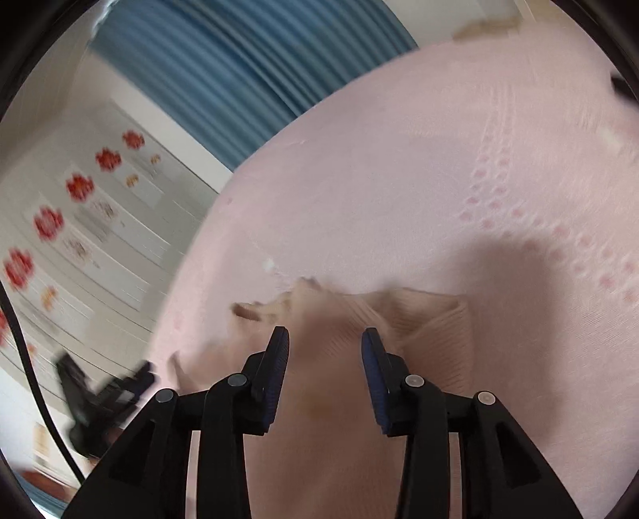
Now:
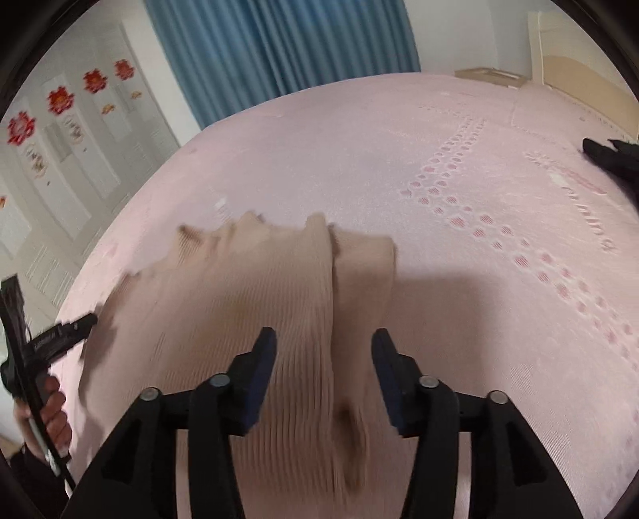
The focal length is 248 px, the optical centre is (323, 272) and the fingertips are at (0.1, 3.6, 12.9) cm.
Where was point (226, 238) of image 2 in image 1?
[283, 315]
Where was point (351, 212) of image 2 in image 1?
[413, 257]
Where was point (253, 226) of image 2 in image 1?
[309, 298]
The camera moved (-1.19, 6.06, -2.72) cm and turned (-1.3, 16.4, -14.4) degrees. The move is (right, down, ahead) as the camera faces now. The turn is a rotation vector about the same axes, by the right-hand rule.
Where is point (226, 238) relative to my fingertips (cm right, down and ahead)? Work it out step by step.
In image 1: (283, 315)
Lens distortion: small
Without the rotation = (283, 315) rotated by (1.3, -16.4, 14.4) degrees = (195, 291)
Disparity in y = 291 − 238 = 53 px
Pixels from centre = 291 − 272 = 19 px
Depth = (focal length × move down − pixels from centre × move ahead) / disparity = (248 × 6.06 − 19 × (-2.72)) / 53 = (1502.88 − (-51.68)) / 53 = 1554.56 / 53 = 29.3 cm
Right of the camera ≈ -12.1 cm
Down from the camera ≈ -4.2 cm
From the fingertips = (right, down, depth) − fingertips = (-12.1, -4.2, 29.3) − (0.1, 3.6, 12.9) = (-12.2, -7.8, 16.4) cm
Between the fingers? no
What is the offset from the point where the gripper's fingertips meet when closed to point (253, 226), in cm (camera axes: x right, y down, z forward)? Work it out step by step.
In image 1: (309, 298)
Lens distortion: small
Without the rotation = (309, 298) rotated by (1.3, -16.4, 14.4) degrees = (230, 280)
Disparity in y = 280 − 226 = 54 px
Pixels from centre = 280 − 272 = 8 px
Depth = (focal length × move down − pixels from centre × move ahead) / disparity = (248 × 6.06 − 8 × (-2.72)) / 54 = (1502.88 − (-21.76)) / 54 = 1524.64 / 54 = 28.2 cm
Right of the camera ≈ -8.3 cm
Down from the camera ≈ -5.3 cm
From the fingertips = (right, down, depth) − fingertips = (-8.3, -5.3, 28.2) − (0.1, 3.6, 12.9) = (-8.4, -8.9, 15.3) cm
Between the fingers? no
